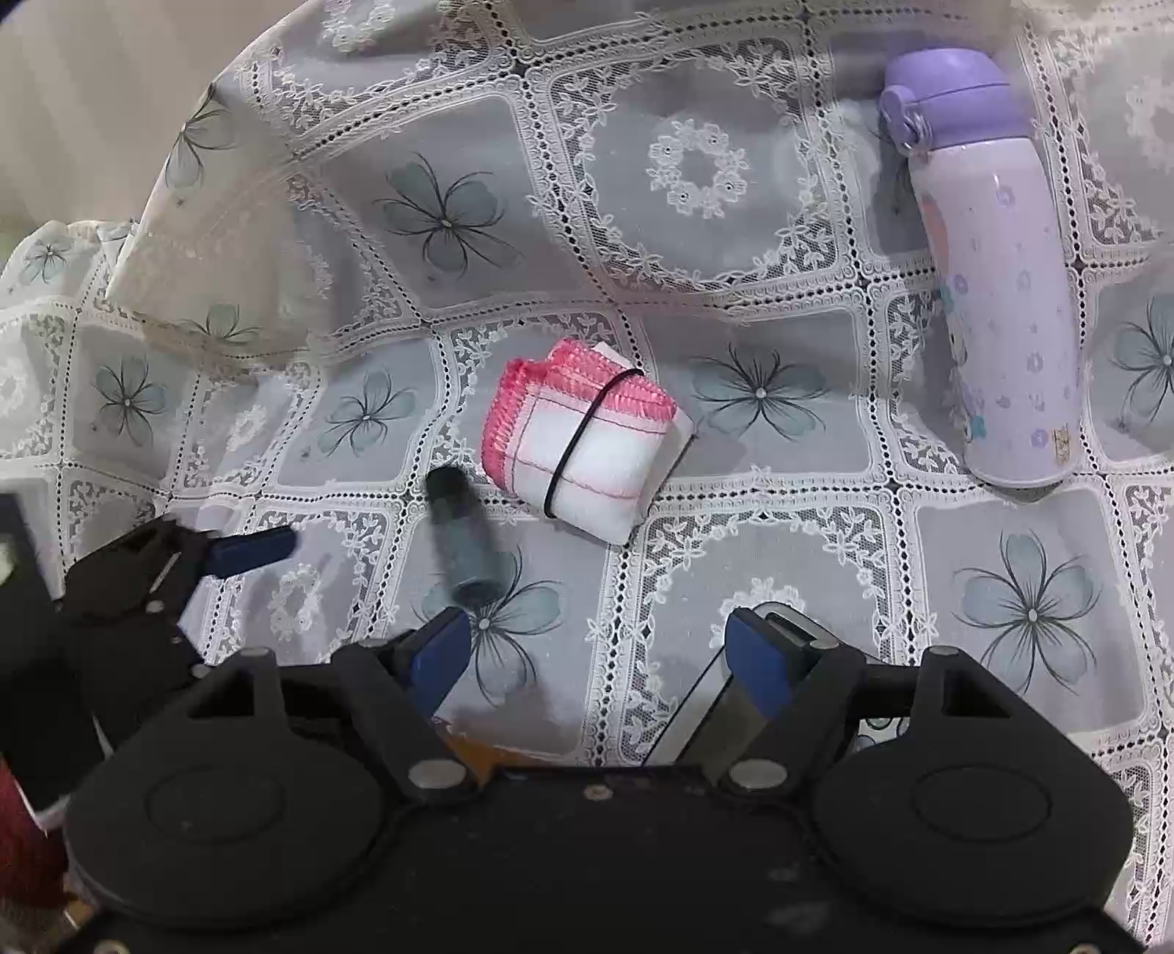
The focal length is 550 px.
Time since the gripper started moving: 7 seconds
Q1. Determine whether the cloth at (588, 459) is wider than 5.3 centimeters.
A1. yes

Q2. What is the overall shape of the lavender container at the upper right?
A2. It is a tall, rounded cylinder.

Q3. Estimate the distance between the camera and the purple bottle at (991, 279).
A3. about 16.5 centimeters

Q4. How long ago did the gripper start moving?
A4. 7 seconds

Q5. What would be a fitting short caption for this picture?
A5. Robot gripper above items on floral lace fabric

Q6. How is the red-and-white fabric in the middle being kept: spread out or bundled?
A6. It is folded up and held with a thin black band.

